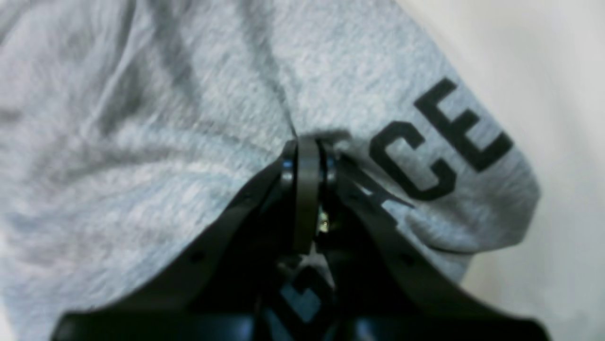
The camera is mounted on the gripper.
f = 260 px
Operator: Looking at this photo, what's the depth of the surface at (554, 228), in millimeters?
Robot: 114 millimeters
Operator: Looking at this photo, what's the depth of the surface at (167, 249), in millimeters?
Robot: 131 millimeters
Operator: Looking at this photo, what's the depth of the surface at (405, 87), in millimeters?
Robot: 119 millimeters
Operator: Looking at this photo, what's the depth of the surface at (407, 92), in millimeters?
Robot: 119 millimeters
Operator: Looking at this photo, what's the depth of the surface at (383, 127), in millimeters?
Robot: 119 millimeters
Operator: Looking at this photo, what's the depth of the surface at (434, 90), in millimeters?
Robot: 118 millimeters
